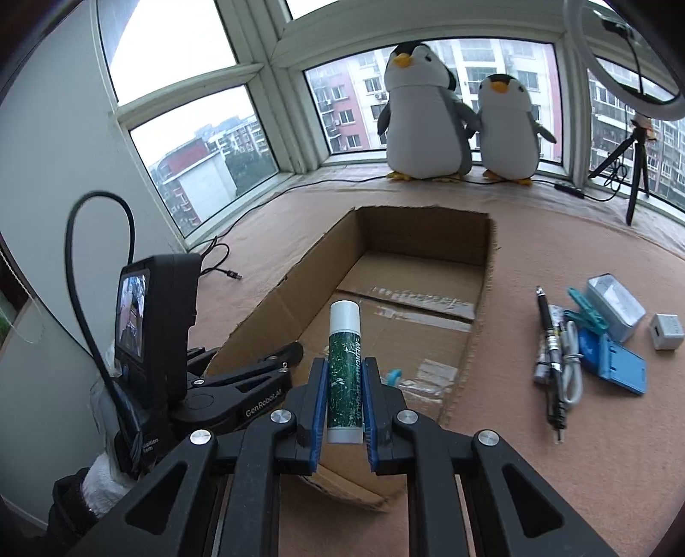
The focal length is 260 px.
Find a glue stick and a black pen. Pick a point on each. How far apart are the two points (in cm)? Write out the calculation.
Glue stick: pixel (343, 372), depth ≈ 11.4 cm
Black pen: pixel (550, 356), depth ≈ 15.6 cm
Difference across the image ≈ 16.2 cm
Depth difference = 15.6 − 11.4 = 4.2 cm
Distance = √(difference across the image² + depth difference²) = √(16.2² + 4.2²) = 16.7 cm
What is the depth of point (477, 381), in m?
0.18
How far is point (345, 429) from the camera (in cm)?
9.9
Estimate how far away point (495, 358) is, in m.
0.19
